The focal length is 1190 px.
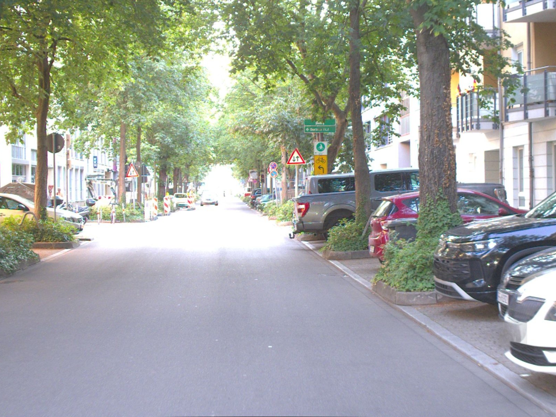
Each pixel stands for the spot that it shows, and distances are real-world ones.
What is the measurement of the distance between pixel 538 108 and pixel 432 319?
19.9 metres

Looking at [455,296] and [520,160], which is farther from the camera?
[520,160]

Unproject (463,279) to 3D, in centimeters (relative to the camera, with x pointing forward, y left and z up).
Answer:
(1395, -216, -83)

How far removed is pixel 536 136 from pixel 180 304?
71.1 feet

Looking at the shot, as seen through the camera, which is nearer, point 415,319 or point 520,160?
point 415,319

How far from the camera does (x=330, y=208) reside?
1244 inches

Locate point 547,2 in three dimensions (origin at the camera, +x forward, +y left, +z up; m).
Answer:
(32.44, -7.30, 5.54)

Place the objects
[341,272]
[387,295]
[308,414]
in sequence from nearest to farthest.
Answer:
1. [308,414]
2. [387,295]
3. [341,272]

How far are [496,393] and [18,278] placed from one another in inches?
585

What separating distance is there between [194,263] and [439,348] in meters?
13.7

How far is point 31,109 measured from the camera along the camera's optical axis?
104 ft

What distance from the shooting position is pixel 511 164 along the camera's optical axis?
126ft

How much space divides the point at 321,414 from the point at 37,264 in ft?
59.0

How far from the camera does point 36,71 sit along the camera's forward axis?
35.5 metres

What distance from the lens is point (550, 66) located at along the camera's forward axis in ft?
113

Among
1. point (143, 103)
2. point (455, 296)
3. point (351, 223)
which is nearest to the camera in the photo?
point (455, 296)

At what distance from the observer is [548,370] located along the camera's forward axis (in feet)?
28.9

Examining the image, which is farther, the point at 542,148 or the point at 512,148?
the point at 512,148

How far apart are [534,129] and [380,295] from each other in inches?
751

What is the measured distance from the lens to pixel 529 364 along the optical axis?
9227mm

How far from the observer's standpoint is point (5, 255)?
23142mm

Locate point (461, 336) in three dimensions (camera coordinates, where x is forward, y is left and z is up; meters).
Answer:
(12.67, -1.95, -1.35)

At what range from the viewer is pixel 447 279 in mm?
14640
